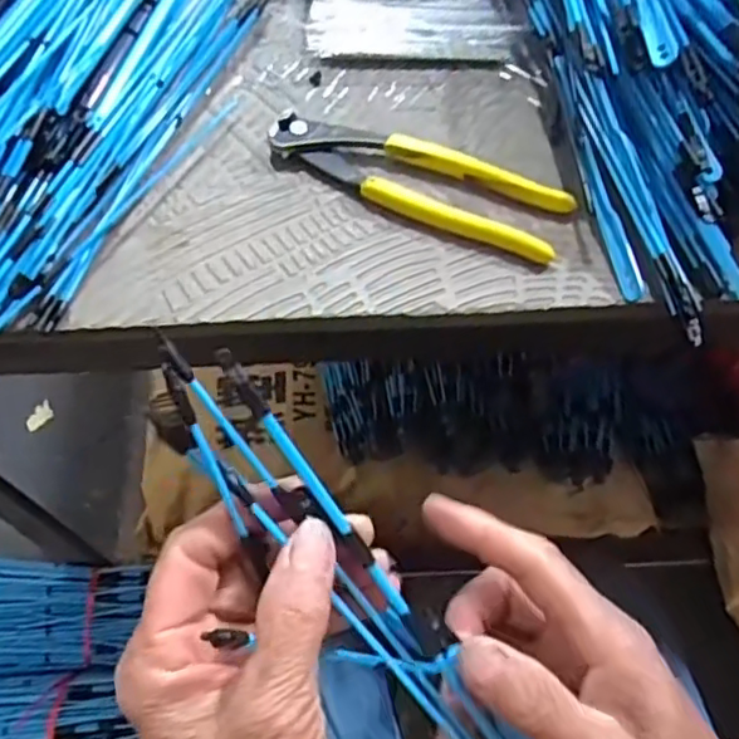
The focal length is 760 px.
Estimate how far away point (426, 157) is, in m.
0.402
